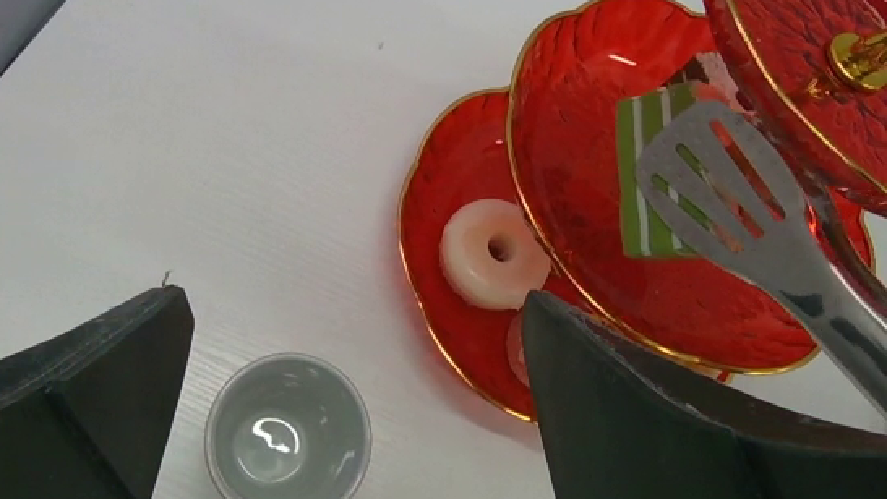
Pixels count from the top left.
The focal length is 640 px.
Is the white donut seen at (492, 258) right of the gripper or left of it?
Right.
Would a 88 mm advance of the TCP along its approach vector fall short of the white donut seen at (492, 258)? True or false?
True.
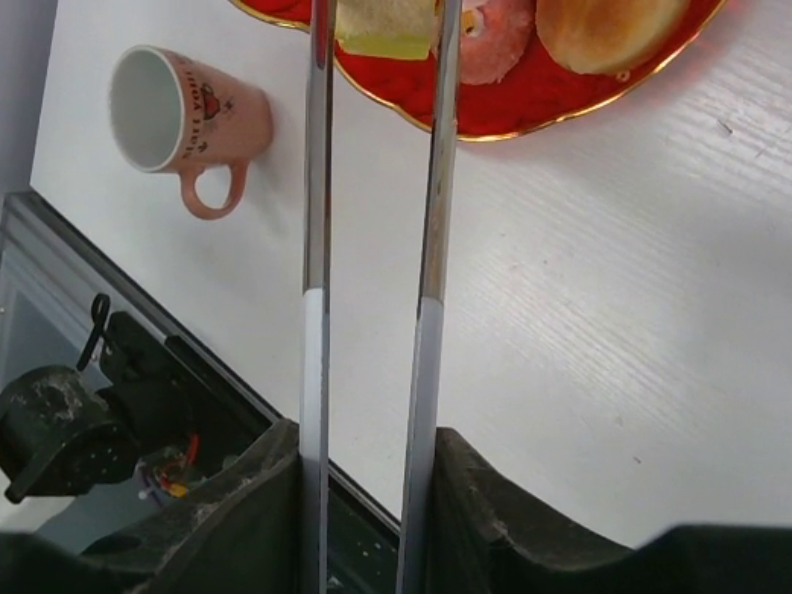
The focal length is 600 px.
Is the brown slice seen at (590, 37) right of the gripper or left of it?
Right.
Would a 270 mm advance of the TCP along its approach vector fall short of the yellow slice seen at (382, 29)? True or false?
False.
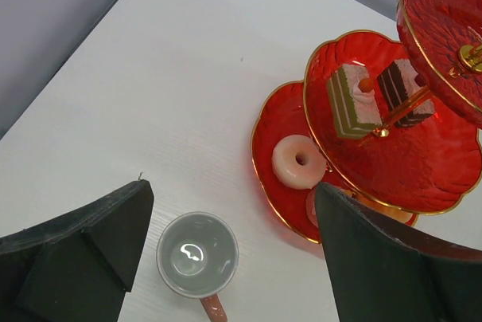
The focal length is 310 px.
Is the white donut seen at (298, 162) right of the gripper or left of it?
Right.
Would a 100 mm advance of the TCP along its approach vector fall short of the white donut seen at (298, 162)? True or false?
True.
